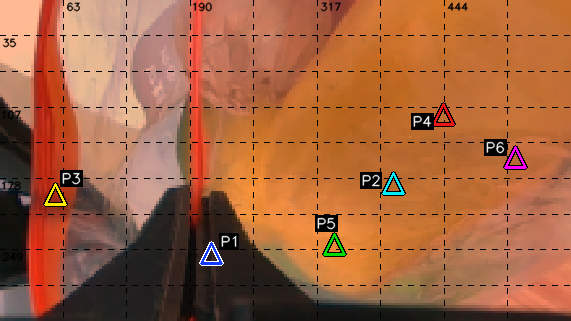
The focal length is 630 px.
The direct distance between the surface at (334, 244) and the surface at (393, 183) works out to 0.02 metres.
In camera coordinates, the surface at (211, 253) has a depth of 0.10 metres.
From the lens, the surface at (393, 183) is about 0.17 metres away.
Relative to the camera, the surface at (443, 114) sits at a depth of 0.17 metres.
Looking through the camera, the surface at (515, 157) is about 0.17 metres away.
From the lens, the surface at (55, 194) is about 0.16 metres away.
